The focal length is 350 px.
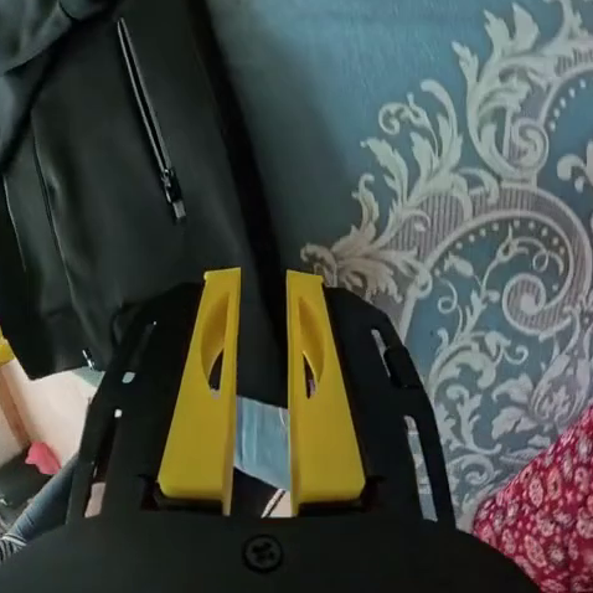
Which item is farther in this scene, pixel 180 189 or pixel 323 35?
pixel 180 189

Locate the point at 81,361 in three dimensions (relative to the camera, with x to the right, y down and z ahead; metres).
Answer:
(-0.279, 0.087, 0.394)

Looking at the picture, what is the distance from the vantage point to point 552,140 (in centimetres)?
14.2

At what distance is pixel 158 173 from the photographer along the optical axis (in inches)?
9.64

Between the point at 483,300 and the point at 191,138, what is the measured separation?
0.216 metres

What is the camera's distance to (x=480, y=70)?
14.4 centimetres

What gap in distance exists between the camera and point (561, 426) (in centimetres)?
18.4

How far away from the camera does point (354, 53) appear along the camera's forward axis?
0.169 m

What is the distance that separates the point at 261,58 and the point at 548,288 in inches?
8.72

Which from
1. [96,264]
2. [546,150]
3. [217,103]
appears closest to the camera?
[546,150]

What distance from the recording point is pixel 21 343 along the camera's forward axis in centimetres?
40.4

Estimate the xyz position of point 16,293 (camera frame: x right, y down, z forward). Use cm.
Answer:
(-40.4, -0.2, 40.3)

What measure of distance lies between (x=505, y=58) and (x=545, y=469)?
21.7cm

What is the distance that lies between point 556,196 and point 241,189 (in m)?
0.188

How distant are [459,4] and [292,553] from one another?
22.8cm

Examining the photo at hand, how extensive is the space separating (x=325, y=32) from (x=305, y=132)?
0.063 metres

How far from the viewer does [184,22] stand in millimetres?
189

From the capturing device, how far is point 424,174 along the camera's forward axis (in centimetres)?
17.8

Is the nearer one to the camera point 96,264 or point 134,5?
point 134,5

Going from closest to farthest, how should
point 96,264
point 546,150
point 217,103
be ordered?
point 546,150
point 217,103
point 96,264

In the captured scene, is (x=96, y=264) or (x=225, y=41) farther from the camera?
(x=96, y=264)

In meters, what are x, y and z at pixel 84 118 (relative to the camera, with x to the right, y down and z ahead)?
(-0.197, -0.168, 0.263)

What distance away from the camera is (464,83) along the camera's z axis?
0.151m
